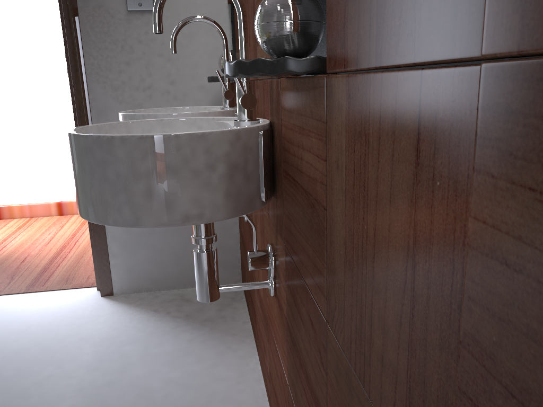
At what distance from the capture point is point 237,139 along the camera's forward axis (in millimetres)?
861

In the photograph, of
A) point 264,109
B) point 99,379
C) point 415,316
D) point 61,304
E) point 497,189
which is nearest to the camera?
point 497,189

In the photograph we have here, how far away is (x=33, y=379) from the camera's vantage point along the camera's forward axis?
159 centimetres

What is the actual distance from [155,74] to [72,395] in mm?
1271

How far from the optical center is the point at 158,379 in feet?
5.14

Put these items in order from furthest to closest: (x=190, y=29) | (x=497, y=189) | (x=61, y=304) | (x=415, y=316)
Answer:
(x=61, y=304), (x=190, y=29), (x=415, y=316), (x=497, y=189)

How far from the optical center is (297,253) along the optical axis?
2.61 ft

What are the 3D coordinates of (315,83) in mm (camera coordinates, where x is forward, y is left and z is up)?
(595, -56, 152)

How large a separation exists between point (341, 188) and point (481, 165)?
0.89 feet

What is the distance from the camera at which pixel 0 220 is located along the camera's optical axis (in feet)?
11.7

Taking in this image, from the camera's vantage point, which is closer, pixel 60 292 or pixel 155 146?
pixel 155 146

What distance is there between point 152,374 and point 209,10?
57.1 inches

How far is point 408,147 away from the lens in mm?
342

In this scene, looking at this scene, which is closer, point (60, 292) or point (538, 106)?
point (538, 106)

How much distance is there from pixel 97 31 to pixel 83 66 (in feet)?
0.51

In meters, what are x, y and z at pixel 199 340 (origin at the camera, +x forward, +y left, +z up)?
(1.80, 0.28, -0.52)

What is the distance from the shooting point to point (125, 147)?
0.80m

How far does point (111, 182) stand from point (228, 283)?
4.97ft

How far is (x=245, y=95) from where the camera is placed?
0.95 m

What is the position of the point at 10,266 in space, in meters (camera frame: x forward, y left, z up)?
(2.60, 1.45, -0.35)

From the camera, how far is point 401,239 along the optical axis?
1.20ft

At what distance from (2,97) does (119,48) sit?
1.93 metres

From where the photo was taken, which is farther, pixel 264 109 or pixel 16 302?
pixel 16 302
